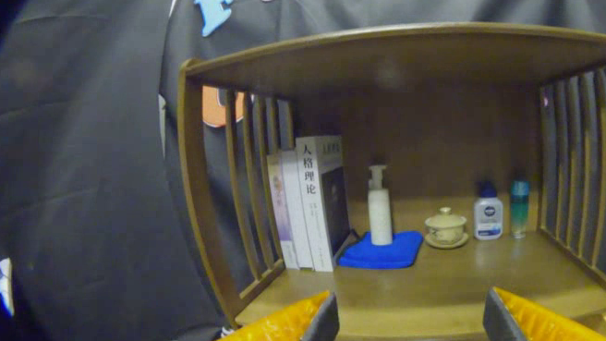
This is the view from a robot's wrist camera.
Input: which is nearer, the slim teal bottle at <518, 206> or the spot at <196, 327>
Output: The slim teal bottle at <518, 206>
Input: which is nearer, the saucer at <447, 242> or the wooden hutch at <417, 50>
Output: The wooden hutch
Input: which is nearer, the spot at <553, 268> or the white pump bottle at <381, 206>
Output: The spot at <553, 268>
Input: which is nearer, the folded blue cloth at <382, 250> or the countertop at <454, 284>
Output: The countertop
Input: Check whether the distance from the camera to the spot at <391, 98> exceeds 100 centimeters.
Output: Nope
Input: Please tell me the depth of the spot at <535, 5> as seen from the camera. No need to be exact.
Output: 64 centimeters
